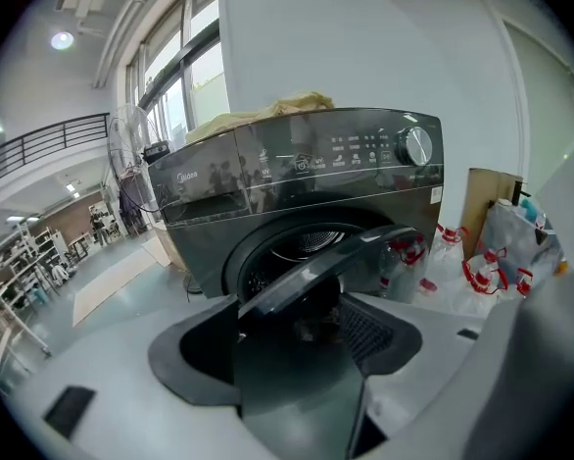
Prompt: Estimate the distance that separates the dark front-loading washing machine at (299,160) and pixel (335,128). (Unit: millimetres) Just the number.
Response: 69

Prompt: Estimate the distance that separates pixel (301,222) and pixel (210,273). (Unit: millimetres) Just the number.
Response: 233

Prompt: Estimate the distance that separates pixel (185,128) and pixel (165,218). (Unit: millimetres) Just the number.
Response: 2153

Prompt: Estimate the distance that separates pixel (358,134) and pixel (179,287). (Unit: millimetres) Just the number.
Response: 1592

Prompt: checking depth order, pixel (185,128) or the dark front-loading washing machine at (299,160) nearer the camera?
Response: dark front-loading washing machine at (299,160)

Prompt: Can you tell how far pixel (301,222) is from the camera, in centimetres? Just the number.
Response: 24.4

